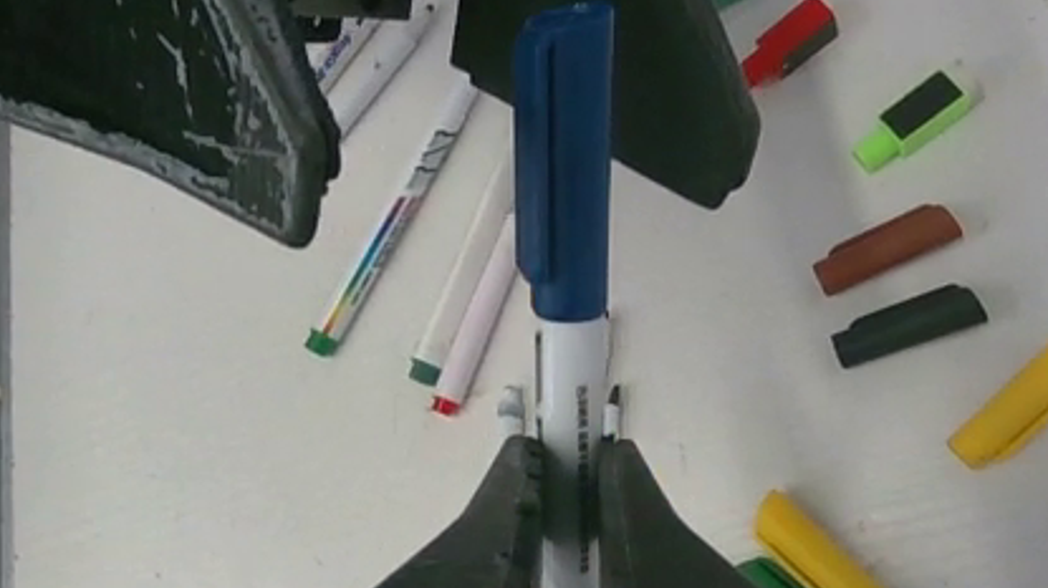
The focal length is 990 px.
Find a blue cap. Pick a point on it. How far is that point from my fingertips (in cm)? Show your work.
Where the fingertips would meet: at (575, 461), depth ~ 14.9 cm
Blue cap: at (566, 46), depth ~ 12.1 cm
Ahead = object depth - fingertip depth = 12.1 - 14.9 = -2.8 cm
Right of the fingertips ~ -0.1 cm
Down from the fingertips ~ -5.5 cm
Distance = sqrt(ahead**2 + right**2 + down**2) = sqrt((-2.8)**2 + (-0.1)**2 + (-5.5)**2) = 6.2 cm
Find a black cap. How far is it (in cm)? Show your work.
Location: (948, 311)
Opposite edges: (834, 348), (976, 301)
Size in pixels = sqrt((976 - 834)**2 + (348 - 301)**2) = 150 px
Real size ~ 4.0 cm
Distance = focal length * real size / size in pixels = 990 * 4.0 / 150 = 26.4 cm
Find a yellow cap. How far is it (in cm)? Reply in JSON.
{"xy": [1044, 389], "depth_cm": 26.0}
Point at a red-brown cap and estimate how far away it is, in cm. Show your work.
Location: (920, 230)
Opposite edges: (819, 277), (952, 216)
Size in pixels = sqrt((952 - 819)**2 + (277 - 216)**2) = 146 px
Real size ~ 4.1 cm
Distance = focal length * real size / size in pixels = 990 * 4.1 / 146 = 27.8 cm
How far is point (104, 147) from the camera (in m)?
0.120
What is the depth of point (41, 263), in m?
0.413
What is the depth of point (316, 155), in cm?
10.0
